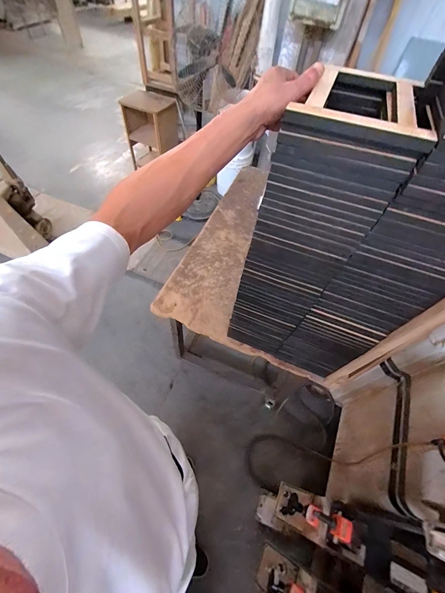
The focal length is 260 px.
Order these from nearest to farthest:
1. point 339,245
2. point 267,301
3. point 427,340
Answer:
point 339,245 → point 267,301 → point 427,340

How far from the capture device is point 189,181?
1.241ft

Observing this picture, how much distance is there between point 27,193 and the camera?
210.0cm

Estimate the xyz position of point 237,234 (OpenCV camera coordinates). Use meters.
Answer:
(0.075, -0.320, 1.325)

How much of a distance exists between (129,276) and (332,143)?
194.5 cm

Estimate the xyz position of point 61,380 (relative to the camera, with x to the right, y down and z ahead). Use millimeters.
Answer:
(-137, 71, 218)

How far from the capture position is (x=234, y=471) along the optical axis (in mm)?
1253

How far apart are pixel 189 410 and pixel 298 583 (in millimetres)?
811

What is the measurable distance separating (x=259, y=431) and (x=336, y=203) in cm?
138.9

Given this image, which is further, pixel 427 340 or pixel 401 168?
pixel 427 340

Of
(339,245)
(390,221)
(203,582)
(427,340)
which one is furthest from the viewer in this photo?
(203,582)

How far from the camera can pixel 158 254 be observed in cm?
218.1

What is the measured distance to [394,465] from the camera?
917 millimetres

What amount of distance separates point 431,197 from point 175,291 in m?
0.846

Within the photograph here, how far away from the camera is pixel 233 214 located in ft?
4.499

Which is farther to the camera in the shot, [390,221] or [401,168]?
[390,221]

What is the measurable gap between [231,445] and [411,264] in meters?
1.355

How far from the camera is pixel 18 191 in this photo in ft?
6.820

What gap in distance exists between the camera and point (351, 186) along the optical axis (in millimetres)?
391

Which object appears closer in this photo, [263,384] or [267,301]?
[267,301]

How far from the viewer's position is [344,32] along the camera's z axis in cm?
179.6

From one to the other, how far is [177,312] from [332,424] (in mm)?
1163

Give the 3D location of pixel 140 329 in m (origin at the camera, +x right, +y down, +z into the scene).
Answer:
(-0.524, 0.210, 1.641)
